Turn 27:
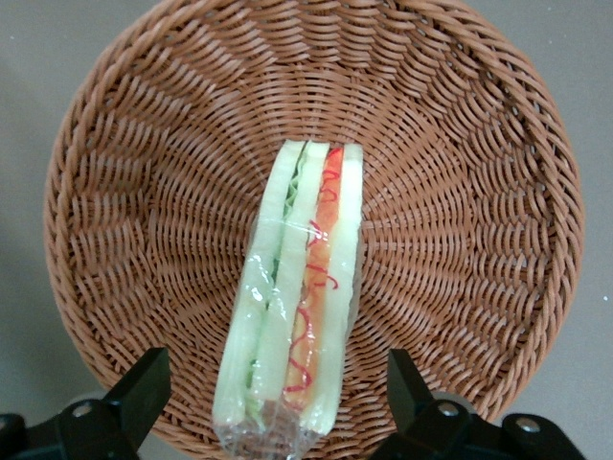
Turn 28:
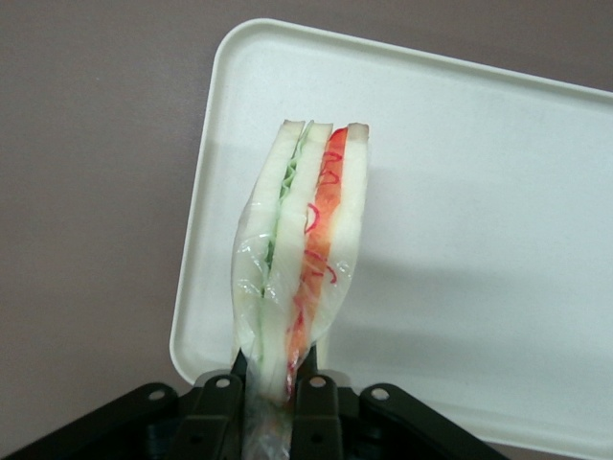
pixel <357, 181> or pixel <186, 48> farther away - Pixel <186, 48>
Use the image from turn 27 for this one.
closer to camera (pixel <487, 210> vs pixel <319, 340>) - Pixel <319, 340>
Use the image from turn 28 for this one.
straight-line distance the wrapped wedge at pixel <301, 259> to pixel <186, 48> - 192 mm
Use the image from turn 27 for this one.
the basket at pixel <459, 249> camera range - 240 mm
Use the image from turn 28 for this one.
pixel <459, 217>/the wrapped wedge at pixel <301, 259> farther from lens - Pixel <459, 217>
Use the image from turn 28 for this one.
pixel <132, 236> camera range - 275 mm
